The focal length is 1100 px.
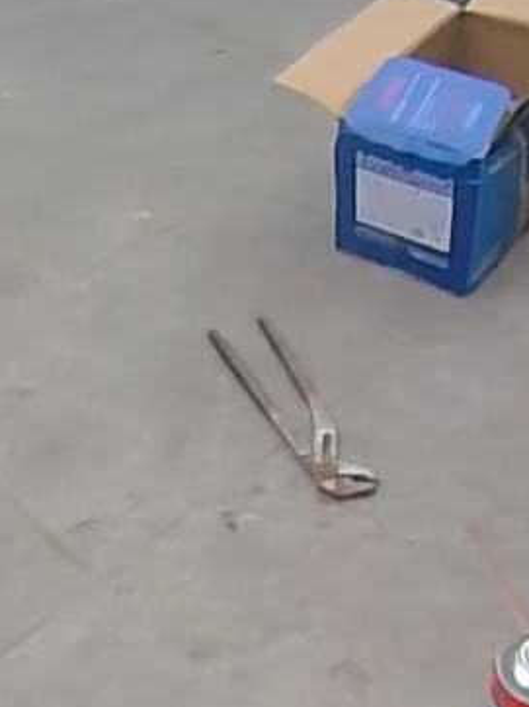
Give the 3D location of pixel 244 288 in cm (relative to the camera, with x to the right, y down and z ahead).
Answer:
(-2.6, -8.6, 145.0)

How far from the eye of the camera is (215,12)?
2082mm

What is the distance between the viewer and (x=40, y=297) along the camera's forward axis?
1.460 m

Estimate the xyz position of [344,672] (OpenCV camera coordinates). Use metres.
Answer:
(0.072, 0.289, 1.002)

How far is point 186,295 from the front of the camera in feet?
4.751

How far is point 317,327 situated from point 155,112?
58.0cm

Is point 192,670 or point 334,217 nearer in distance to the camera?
point 192,670

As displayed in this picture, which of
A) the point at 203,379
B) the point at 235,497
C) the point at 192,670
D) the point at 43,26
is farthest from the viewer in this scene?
the point at 43,26

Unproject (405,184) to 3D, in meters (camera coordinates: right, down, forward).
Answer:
(0.168, -0.203, 1.343)

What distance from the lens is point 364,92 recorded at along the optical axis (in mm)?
1376

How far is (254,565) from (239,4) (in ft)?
4.302

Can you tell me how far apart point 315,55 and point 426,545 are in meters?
0.683

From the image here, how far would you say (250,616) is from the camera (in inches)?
41.50

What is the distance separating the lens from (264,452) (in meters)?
1.229

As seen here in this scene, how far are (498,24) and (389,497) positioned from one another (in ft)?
2.294

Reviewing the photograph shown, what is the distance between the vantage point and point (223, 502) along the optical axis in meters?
1.158

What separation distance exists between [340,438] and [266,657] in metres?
0.282

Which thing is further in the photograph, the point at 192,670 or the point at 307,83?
the point at 307,83

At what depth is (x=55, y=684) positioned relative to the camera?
1000 mm

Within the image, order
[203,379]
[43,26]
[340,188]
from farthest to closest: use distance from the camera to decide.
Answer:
[43,26], [340,188], [203,379]

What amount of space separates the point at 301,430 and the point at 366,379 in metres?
0.107

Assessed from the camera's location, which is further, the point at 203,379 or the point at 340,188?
the point at 340,188

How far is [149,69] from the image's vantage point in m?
1.906
